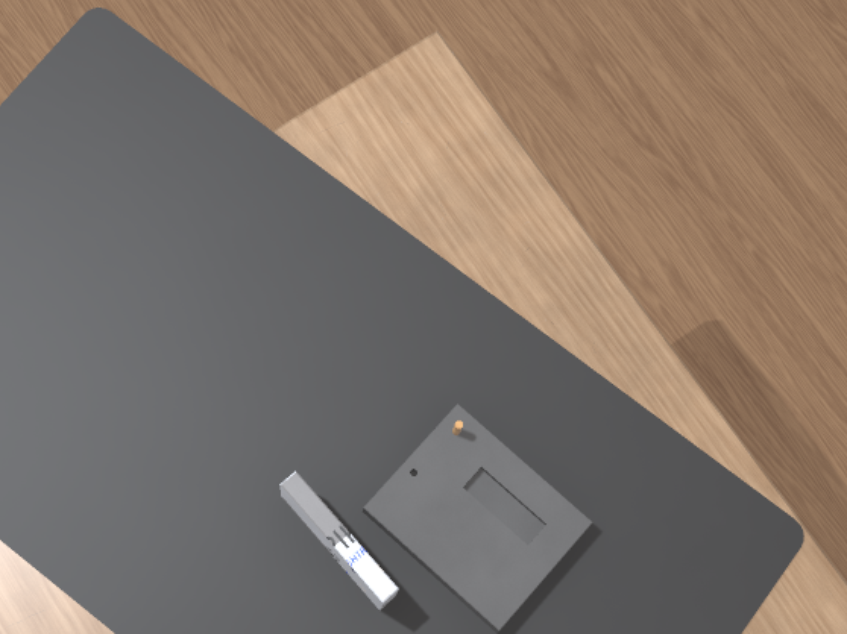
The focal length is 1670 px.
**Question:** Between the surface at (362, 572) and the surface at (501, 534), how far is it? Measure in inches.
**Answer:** 3.5

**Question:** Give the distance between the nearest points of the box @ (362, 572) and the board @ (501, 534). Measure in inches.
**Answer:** 0.7

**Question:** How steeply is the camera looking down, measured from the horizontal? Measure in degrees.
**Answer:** 74

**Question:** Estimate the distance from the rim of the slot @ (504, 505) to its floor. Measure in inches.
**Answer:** 0.2

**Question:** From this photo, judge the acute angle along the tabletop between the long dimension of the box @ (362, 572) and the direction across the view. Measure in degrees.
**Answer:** 48

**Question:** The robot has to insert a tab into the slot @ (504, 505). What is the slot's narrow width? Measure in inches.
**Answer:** 0.7

